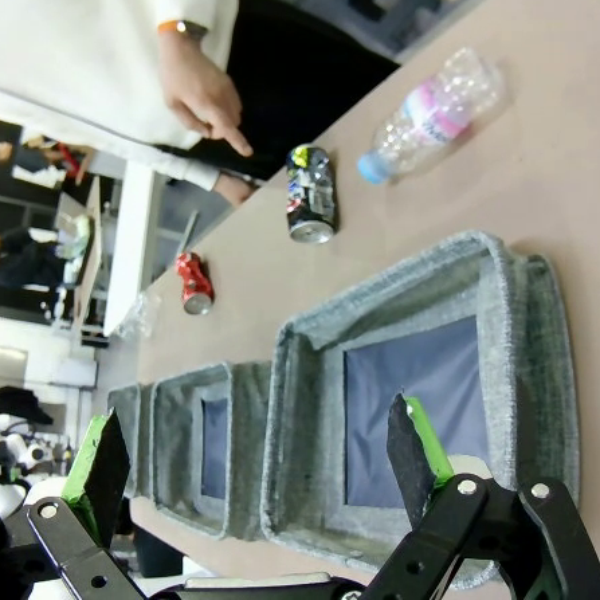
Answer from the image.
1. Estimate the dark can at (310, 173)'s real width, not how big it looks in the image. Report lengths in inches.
2 in
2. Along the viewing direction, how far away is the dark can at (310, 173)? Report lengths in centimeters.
57 cm
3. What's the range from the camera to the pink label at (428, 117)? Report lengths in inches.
15 in
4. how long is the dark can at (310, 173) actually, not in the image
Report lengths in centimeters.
12 cm
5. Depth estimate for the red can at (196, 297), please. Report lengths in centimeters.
85 cm
